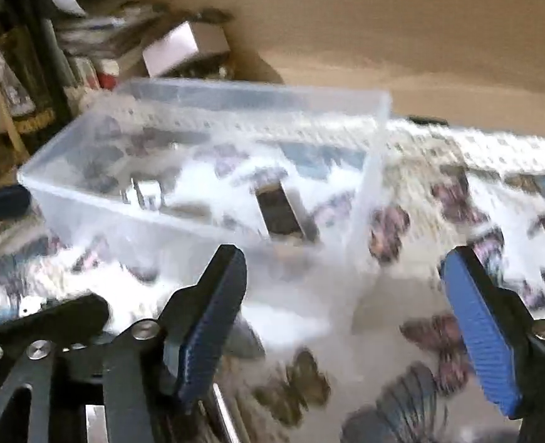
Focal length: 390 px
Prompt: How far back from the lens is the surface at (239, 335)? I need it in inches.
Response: 9.3 inches

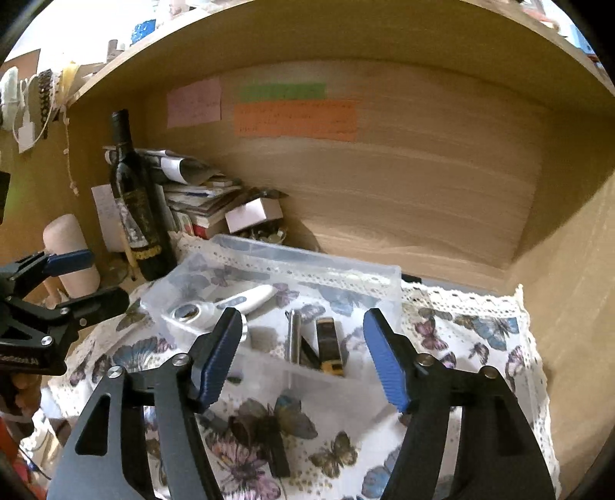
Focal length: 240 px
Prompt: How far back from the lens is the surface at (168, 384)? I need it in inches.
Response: 2.4 inches

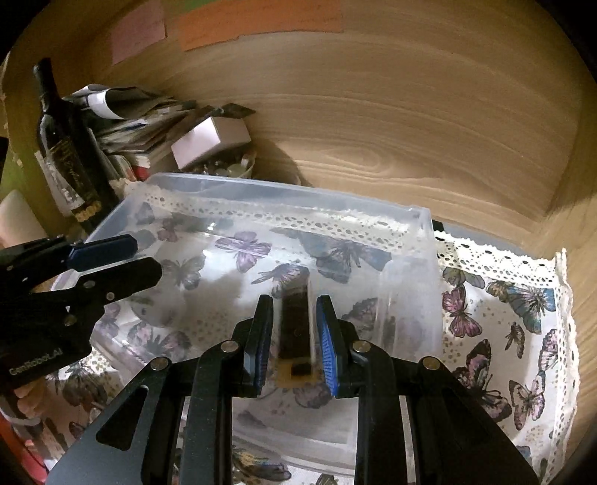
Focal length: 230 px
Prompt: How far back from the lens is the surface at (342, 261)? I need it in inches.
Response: 8.3 inches

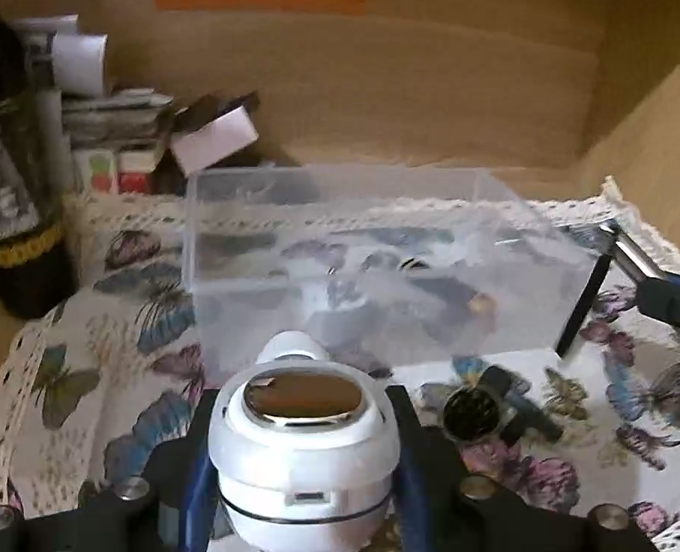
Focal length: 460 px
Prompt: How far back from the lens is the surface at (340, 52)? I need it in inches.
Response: 17.0 inches

